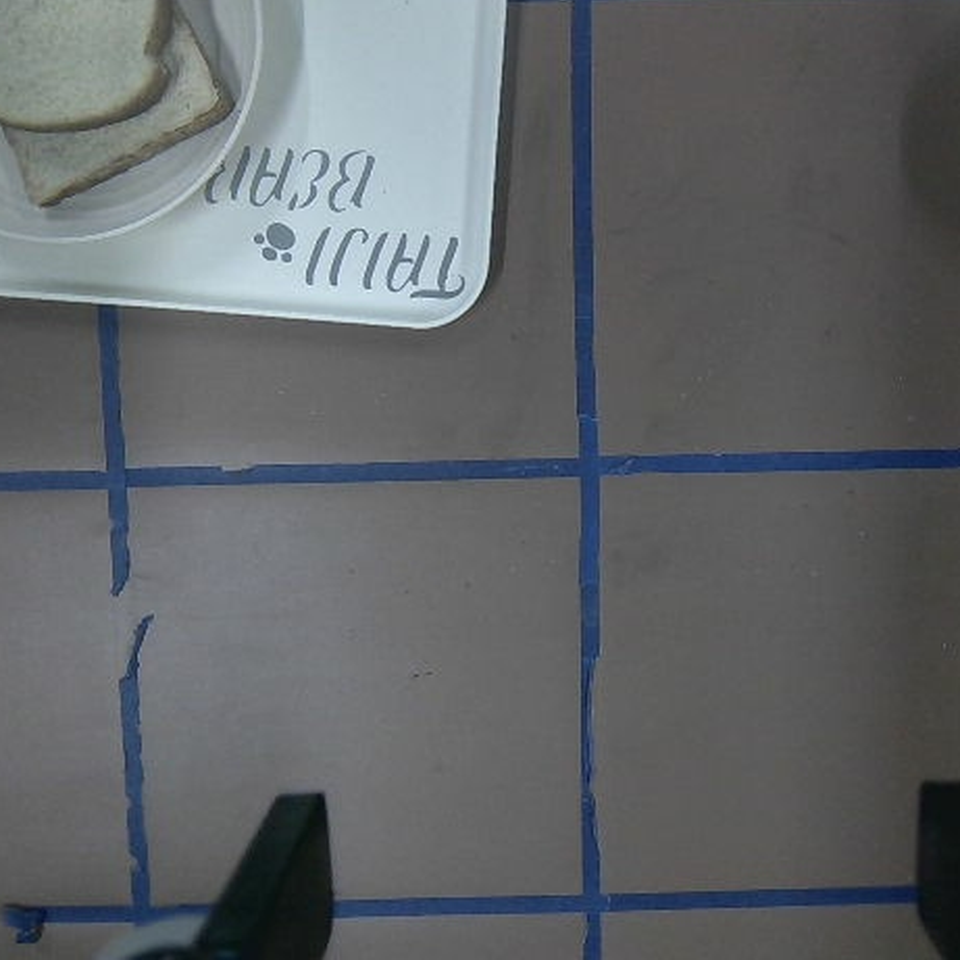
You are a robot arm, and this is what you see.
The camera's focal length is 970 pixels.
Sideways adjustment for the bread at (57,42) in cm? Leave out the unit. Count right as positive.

-23.5

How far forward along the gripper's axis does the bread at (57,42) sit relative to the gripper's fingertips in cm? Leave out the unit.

30.3

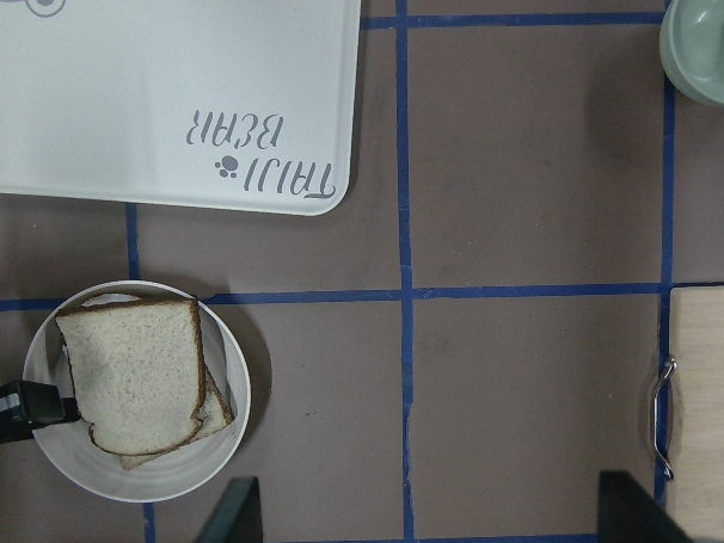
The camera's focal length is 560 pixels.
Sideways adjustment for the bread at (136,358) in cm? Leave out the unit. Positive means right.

-22.0

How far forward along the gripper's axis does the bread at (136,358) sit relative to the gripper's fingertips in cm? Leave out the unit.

30.2

